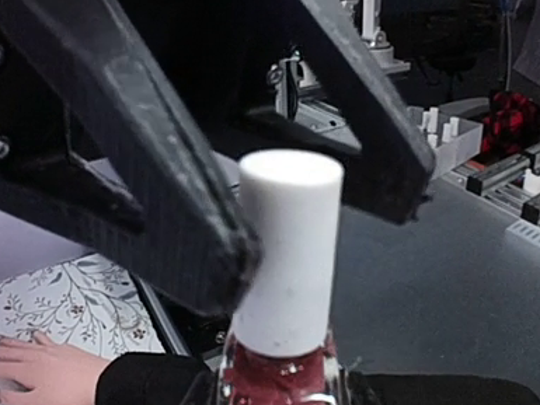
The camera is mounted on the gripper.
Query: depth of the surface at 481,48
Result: 339.1 centimeters
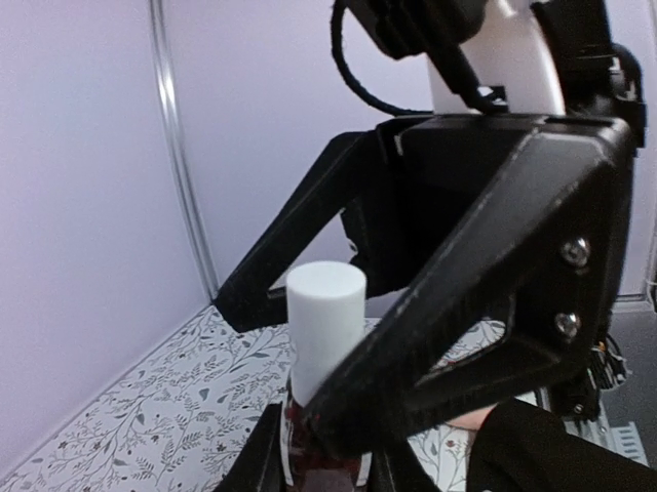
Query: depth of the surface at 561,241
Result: 5.4 centimeters
